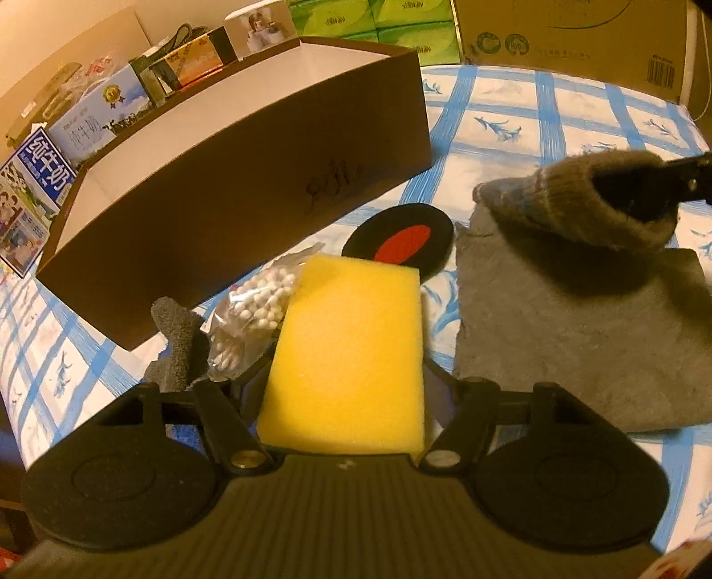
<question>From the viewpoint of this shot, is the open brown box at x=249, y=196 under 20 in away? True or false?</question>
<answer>True.</answer>
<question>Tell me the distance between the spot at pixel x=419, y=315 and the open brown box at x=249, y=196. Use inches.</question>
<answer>Approx. 5.8 in.</answer>
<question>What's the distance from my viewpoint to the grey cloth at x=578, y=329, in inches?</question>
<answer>Approx. 6.1 in.</answer>
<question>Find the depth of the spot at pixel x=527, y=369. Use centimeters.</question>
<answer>Approx. 15.5 cm.</answer>
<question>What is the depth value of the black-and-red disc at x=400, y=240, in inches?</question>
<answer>Approx. 9.4 in.</answer>
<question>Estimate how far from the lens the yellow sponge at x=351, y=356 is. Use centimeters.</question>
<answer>Approx. 14.3 cm.</answer>
